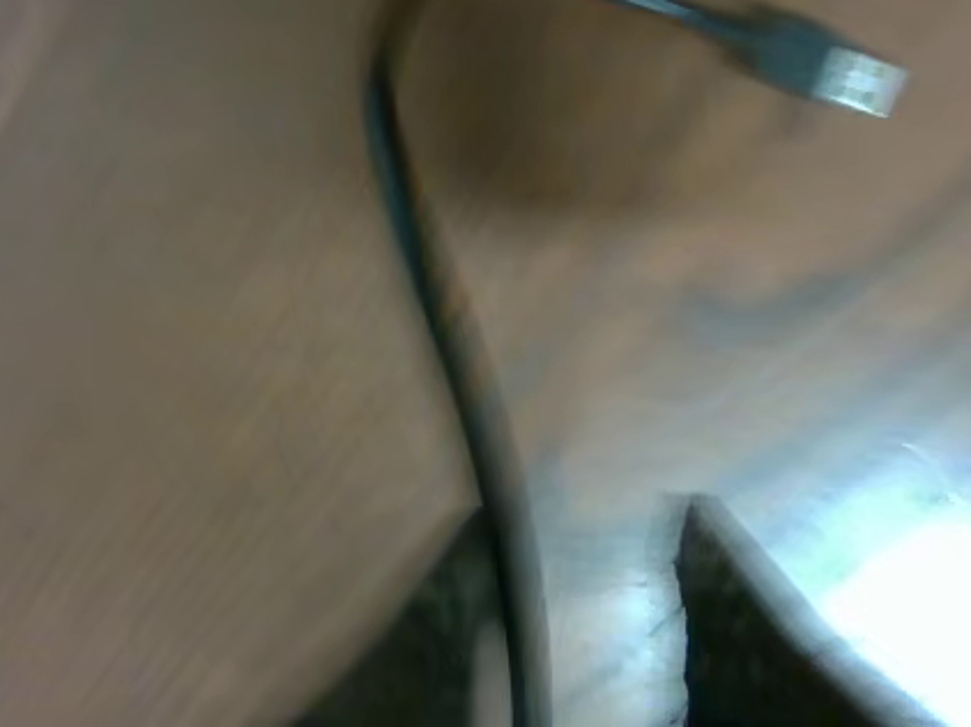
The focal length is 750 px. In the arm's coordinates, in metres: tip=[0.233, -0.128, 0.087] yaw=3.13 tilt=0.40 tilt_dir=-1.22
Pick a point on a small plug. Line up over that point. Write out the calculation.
Small plug: at (792, 51)
Where the gripper would land: (622, 422)
Offset right in the picture ~ 0.040 m
Offset up in the picture ~ 0.090 m
Picture right, in the arm's axes = (cos(yaw), sin(yaw)) = (cos(3.13), sin(3.13)) = (-1.000, 0.012)
Picture up, in the arm's axes = (-sin(yaw), cos(yaw)) = (-0.012, -1.000)
Move = offset right * picture right + offset up * picture up = 0.040 * (-1.000, 0.012) + 0.090 * (-0.012, -1.000) = (-0.041, -0.090) m
Target = tip + move = (0.233, -0.128) + (-0.041, -0.090) = (0.192, -0.218) m
Distance to move = sqrt((-0.041)**2 + (-0.090)**2) = 0.099 m
Lined up to begin with (within 0.02 m)? 0.099 >= 0.02, so no
